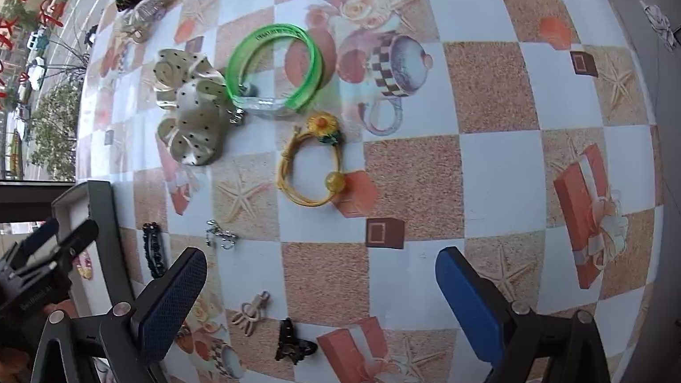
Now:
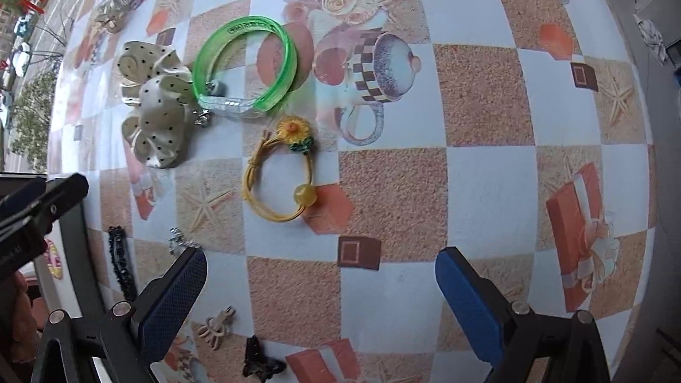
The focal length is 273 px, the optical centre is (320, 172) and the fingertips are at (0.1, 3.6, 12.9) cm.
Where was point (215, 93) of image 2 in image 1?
[248, 94]
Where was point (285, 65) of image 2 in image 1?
[311, 67]
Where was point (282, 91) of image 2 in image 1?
[310, 90]
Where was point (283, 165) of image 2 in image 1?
[313, 156]
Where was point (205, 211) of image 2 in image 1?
[241, 203]
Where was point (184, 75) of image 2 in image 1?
[217, 79]
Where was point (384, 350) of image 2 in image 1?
[410, 327]
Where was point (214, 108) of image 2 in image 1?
[248, 108]
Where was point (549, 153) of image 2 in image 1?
[554, 136]
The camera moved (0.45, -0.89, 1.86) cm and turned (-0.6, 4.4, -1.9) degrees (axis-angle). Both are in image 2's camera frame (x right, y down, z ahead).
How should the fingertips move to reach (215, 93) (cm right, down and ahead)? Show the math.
In image 1: (248, 94)
Lens distortion: too large to triangulate
Estimated depth ≈ 17.7 cm
Right of the camera ≈ -7.4 cm
Down from the camera ≈ -5.6 cm
Offset = (right, down, depth) - fingertips = (-7.4, -5.6, 17.7) - (0.1, 3.6, 12.9) = (-7.5, -9.2, 4.8) cm
If I closed now, would that point be between the fingertips? no
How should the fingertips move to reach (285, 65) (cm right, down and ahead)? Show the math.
In image 1: (311, 67)
Lens distortion: small
Without the rotation = (311, 67) rotated by (0.6, -4.4, 1.9) degrees = (293, 63)
Shift in x = 293 - 285 = 8 px, too small to triangulate
Estimated depth ≈ 15.4 cm
Right of the camera ≈ -2.1 cm
Down from the camera ≈ -6.4 cm
Offset = (right, down, depth) - fingertips = (-2.1, -6.4, 15.4) - (0.1, 3.6, 12.9) = (-2.2, -10.0, 2.5) cm
If I closed now, would that point be between the fingertips? no
